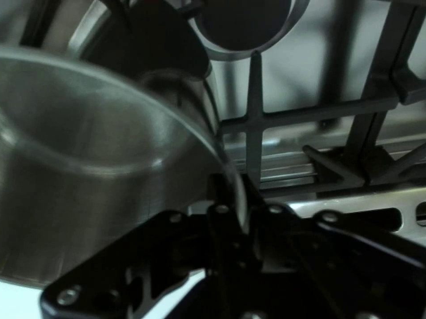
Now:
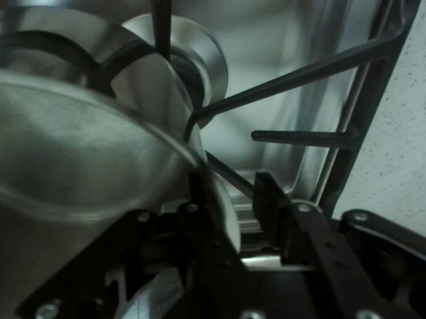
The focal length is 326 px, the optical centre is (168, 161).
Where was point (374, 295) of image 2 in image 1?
on the gripper
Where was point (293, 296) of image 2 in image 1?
on the gripper
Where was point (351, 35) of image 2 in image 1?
out of view
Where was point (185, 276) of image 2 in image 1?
on the gripper
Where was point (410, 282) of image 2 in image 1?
on the gripper
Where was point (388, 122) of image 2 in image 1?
out of view
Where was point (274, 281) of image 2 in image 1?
on the gripper
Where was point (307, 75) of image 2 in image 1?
out of view
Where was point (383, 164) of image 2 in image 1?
out of view
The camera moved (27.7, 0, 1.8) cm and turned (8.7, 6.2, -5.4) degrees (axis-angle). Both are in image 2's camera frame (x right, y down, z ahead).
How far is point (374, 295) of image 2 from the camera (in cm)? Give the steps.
Match in image 1: it moves with the camera, so can't triangulate
Depth ≈ 7.5 cm
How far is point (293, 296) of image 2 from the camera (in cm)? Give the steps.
Match in image 1: it moves with the camera, so can't triangulate
Depth ≈ 8.6 cm
